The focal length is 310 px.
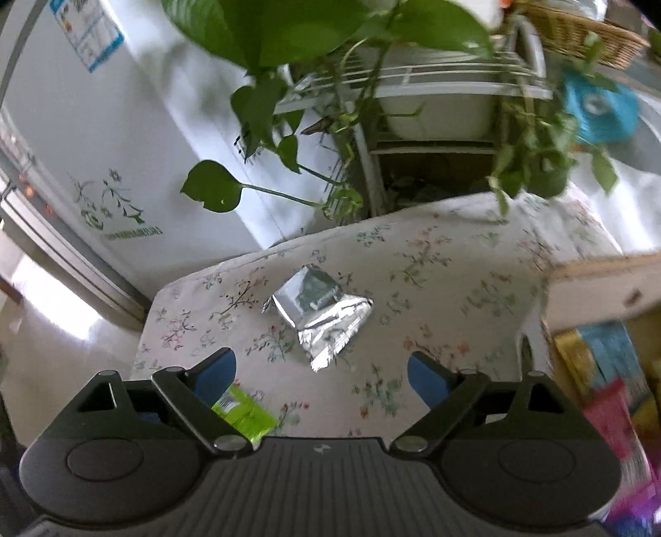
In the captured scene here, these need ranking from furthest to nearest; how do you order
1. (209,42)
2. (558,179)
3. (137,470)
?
(558,179) → (209,42) → (137,470)

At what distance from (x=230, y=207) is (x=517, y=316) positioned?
24.8 centimetres

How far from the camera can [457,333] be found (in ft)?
0.748

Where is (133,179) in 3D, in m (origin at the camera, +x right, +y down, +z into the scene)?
(-0.224, -0.122, 0.299)

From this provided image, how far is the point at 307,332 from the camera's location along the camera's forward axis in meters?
0.246

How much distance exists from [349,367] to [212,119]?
26.0 cm

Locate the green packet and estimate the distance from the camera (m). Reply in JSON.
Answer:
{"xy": [243, 411], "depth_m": 0.234}

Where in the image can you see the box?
[599,288]

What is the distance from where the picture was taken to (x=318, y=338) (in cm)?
24.2

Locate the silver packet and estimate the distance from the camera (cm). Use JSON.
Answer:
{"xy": [320, 314], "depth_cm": 25.2}

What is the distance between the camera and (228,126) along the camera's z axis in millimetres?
274

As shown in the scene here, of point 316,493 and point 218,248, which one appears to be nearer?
point 316,493

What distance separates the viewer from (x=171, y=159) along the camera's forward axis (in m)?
0.259

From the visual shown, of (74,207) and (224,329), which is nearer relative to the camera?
(224,329)

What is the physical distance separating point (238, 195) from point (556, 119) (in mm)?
256

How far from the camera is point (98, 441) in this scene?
46 mm

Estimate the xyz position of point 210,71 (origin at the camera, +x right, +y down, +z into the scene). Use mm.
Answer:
(-109, -207, 234)

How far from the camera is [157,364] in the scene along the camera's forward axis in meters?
0.313

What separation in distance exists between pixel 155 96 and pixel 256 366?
0.259 metres

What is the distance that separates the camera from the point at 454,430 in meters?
0.061
